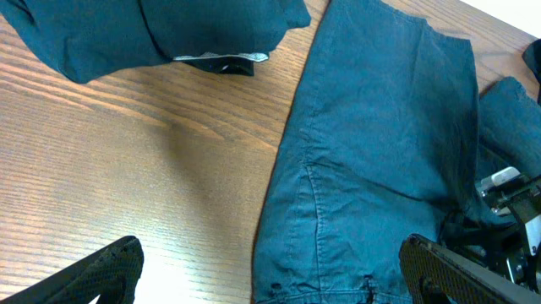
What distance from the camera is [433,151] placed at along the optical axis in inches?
16.05

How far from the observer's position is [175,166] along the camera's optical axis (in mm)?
294

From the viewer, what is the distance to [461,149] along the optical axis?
1.392 feet

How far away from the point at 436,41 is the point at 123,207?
51.7cm

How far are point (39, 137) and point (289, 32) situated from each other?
0.305 meters

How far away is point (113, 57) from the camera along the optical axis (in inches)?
8.96

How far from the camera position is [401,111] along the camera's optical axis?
0.403 m

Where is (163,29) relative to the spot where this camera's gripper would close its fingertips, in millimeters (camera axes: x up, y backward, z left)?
(135, -127, 88)

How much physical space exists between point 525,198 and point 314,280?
23.0cm

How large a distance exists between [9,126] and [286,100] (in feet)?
0.926

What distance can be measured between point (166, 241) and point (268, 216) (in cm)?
11.0

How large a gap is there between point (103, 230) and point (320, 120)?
0.890 feet

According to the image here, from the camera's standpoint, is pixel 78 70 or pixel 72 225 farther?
pixel 72 225

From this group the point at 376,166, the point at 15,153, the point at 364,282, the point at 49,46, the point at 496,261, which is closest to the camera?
the point at 49,46

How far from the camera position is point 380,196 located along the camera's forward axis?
1.193 feet

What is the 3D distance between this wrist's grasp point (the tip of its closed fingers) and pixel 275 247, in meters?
0.224

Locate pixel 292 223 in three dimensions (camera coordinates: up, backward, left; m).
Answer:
(-0.082, -0.318, -0.023)

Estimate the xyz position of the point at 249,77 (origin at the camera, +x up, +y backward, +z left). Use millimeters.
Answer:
(93, -338, 28)

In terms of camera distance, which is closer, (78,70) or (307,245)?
(78,70)

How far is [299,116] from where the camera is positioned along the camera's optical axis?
1.141 ft

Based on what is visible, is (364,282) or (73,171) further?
(364,282)

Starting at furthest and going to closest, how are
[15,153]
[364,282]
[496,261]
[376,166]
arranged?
[376,166]
[364,282]
[496,261]
[15,153]

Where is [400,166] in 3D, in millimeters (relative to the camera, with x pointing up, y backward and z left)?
(-20, -385, -179)

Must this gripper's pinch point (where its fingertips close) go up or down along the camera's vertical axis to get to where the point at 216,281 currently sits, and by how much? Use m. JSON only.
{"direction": "down", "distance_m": 0.103}

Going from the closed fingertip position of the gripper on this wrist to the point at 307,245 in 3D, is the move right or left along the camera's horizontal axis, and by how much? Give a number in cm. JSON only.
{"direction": "right", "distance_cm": 4.1}

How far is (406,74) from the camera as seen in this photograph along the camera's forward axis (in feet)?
1.370

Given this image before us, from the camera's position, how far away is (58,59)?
0.219m
